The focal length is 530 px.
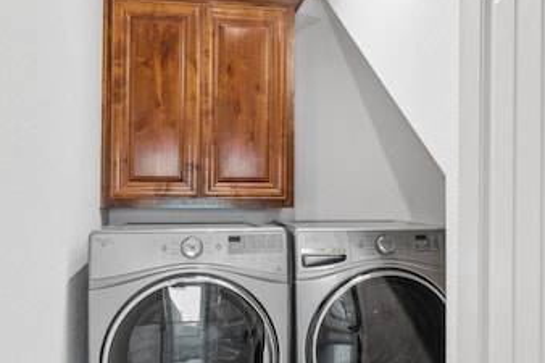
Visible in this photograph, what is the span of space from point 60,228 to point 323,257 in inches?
34.1

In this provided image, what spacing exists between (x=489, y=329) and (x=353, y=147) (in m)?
1.92

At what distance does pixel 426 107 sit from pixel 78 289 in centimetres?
129

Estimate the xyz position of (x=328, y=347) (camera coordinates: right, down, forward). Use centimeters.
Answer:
(19, 58, 184)

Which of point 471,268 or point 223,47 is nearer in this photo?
point 471,268

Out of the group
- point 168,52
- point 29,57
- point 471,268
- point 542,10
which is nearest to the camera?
point 542,10

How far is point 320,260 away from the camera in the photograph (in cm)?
185

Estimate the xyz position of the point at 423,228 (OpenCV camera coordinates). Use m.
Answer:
(0.55, 0.17, 1.94)

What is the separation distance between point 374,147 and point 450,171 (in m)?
1.56

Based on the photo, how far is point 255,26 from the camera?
2479 mm

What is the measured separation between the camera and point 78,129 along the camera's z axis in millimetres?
1812

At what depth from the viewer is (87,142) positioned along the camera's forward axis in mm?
2030

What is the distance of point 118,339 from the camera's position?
5.65ft

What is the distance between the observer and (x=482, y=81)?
103 centimetres

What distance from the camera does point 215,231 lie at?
1.82m

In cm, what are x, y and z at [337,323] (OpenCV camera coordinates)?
(23, 50, 185)

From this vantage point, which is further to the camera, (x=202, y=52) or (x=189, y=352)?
(x=202, y=52)

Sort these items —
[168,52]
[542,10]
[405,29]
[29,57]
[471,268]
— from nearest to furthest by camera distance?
[542,10] → [471,268] → [29,57] → [405,29] → [168,52]

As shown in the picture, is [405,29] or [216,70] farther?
[216,70]

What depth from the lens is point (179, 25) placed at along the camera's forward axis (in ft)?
7.92

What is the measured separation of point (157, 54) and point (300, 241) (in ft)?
3.69

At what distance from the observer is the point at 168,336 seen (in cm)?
176

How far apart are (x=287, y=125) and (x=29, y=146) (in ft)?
4.58
